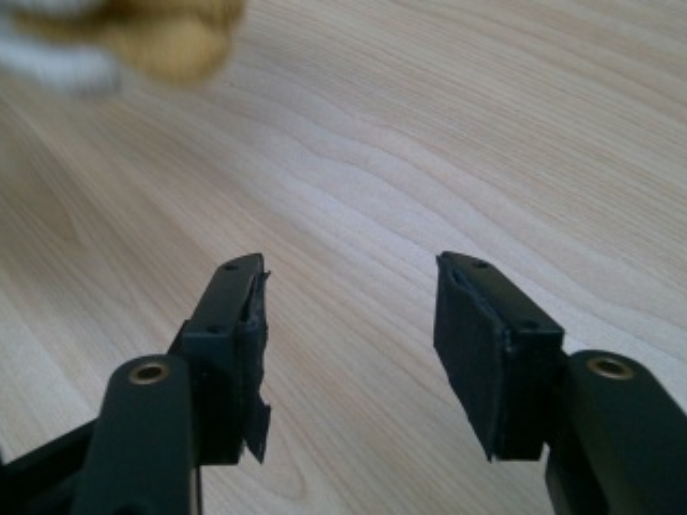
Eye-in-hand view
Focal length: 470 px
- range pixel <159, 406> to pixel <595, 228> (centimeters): 18
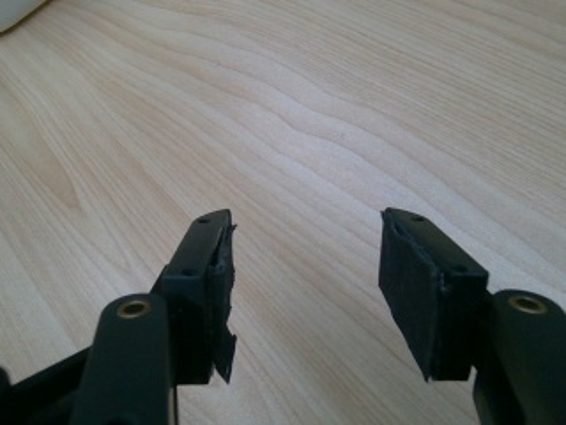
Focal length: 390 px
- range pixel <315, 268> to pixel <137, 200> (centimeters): 10
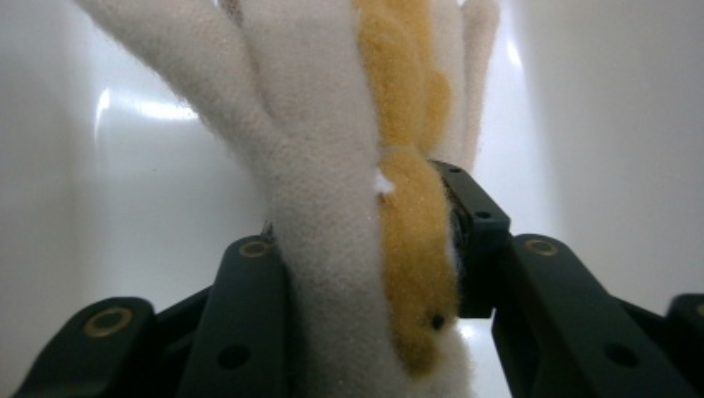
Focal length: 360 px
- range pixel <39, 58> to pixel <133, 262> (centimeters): 9
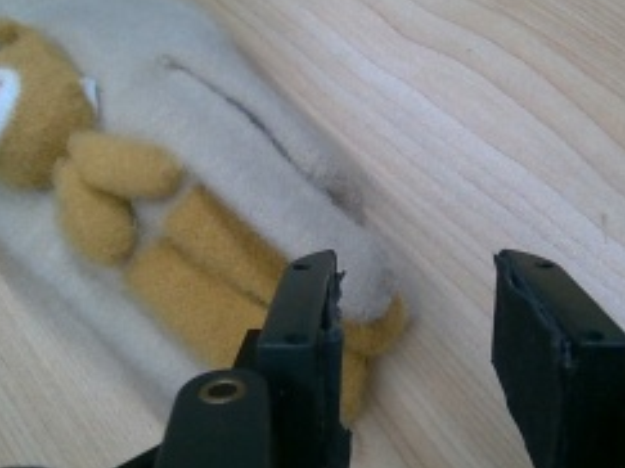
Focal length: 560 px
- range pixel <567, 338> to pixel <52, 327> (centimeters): 16
